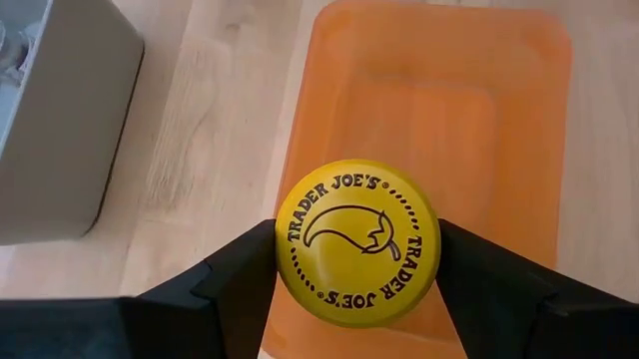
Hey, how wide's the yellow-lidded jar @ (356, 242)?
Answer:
Close to 1.8 inches.
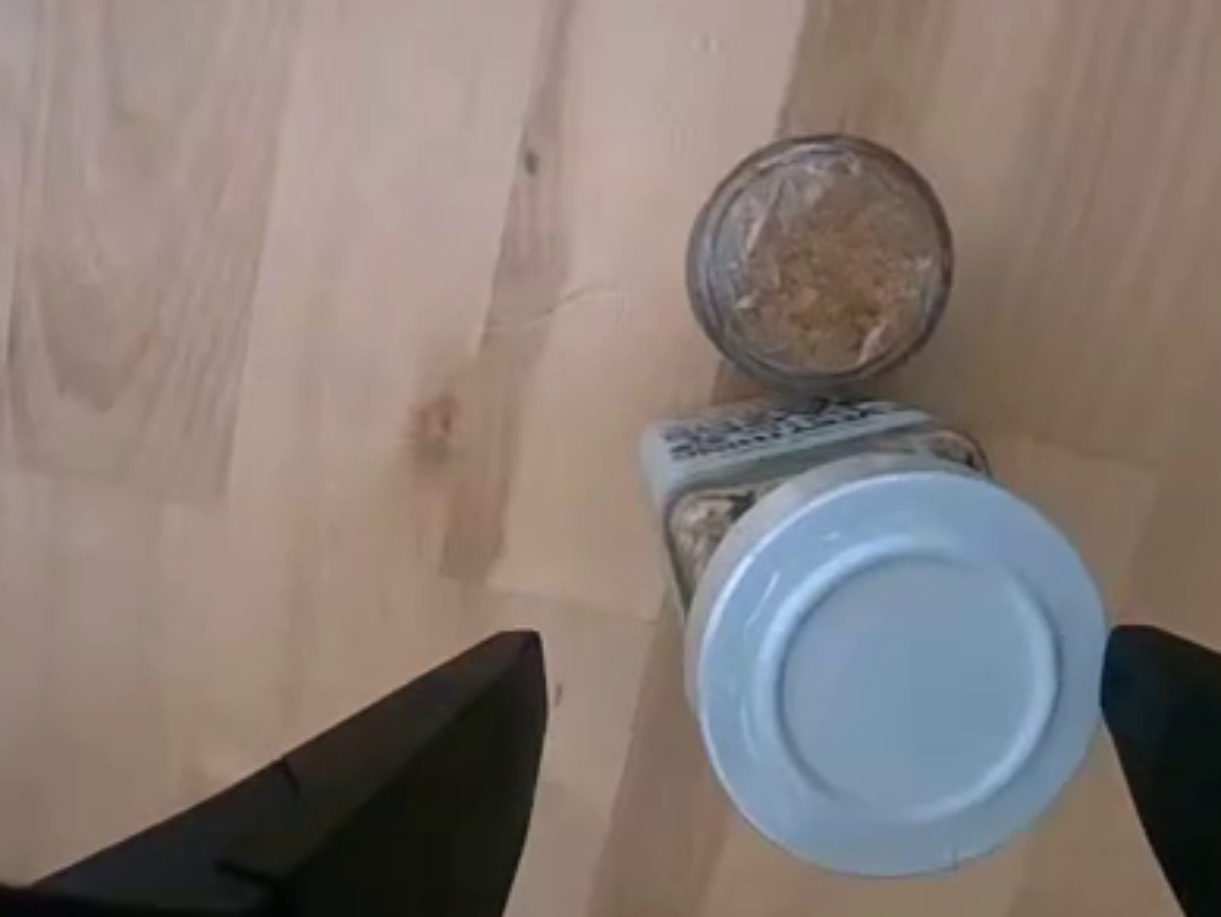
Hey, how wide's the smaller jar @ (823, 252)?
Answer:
Close to 1.5 inches.
